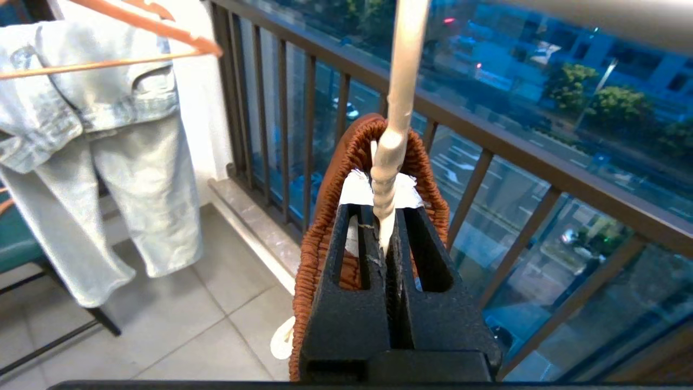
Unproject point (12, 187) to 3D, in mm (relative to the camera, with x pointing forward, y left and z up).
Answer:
(806, 792, 27)

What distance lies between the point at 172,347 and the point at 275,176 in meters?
0.810

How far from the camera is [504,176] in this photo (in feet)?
2.136

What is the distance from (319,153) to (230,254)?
91.9cm

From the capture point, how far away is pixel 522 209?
2.151 ft

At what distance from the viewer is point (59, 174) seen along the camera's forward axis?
84.0cm

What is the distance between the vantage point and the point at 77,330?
130.1 cm

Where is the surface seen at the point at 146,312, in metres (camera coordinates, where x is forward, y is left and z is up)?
(1.503, 0.884, -0.494)

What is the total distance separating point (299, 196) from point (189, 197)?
0.411 m

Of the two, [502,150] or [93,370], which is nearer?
[502,150]

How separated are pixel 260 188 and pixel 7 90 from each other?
0.981 meters

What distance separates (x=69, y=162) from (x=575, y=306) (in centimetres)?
117.1

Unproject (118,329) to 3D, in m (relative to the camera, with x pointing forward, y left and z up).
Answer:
(1.401, 0.941, -0.529)

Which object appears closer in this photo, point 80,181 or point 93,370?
point 80,181

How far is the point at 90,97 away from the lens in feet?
2.389

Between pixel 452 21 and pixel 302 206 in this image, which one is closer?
pixel 452 21

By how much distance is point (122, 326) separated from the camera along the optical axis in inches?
57.05

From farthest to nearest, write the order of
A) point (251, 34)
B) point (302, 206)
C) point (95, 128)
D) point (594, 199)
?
point (302, 206) → point (251, 34) → point (95, 128) → point (594, 199)

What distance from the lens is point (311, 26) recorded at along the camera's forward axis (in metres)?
0.895

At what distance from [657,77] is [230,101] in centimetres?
135.3

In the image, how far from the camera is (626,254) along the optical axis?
55.1cm

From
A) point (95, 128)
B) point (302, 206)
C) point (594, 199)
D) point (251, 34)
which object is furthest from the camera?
point (302, 206)

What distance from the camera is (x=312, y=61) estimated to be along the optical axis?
91.3 centimetres
